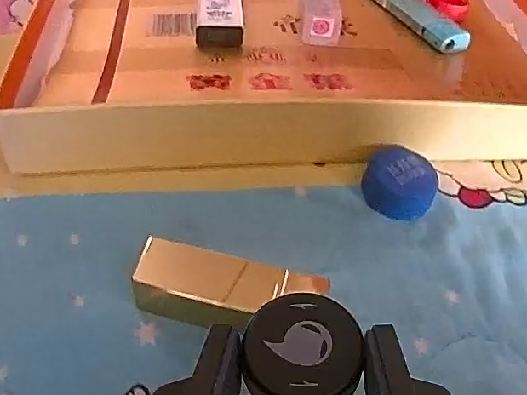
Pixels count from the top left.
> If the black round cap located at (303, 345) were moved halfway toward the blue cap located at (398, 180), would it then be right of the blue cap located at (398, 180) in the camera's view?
No
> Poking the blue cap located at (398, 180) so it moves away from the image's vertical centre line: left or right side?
Left
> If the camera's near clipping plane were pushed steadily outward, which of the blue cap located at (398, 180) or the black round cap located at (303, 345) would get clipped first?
The black round cap
